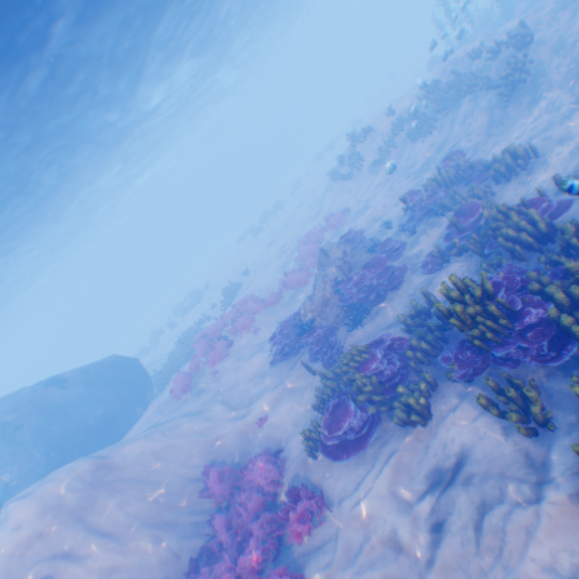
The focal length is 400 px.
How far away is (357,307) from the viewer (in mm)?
13140

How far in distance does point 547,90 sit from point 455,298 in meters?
12.4

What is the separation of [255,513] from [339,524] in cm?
270

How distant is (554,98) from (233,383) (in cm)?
1546

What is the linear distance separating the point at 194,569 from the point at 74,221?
124 feet

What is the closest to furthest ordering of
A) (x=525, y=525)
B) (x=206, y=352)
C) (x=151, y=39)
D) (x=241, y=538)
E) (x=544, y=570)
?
(x=544, y=570) → (x=525, y=525) → (x=241, y=538) → (x=206, y=352) → (x=151, y=39)

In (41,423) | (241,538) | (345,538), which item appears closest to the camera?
(345,538)

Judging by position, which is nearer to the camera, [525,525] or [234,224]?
[525,525]

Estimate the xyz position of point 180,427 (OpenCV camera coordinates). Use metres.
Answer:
(-3.69, 4.73, 13.42)

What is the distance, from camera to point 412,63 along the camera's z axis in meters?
47.6

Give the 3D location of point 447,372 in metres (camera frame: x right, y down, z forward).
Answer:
(3.27, 1.73, 8.03)

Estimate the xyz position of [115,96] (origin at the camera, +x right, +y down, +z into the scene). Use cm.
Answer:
(-937, -1031, 2312)

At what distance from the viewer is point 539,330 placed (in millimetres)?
6482

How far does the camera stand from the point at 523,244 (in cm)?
857

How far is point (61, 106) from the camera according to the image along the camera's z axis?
61.4 feet

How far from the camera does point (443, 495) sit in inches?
256

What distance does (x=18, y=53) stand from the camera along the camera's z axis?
13.4 m

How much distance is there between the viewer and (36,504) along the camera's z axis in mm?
10304

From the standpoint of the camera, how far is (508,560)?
16.8 ft

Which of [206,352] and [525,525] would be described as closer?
[525,525]

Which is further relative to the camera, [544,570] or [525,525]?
[525,525]

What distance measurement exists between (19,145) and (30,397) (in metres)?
11.8

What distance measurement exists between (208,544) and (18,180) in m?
19.9
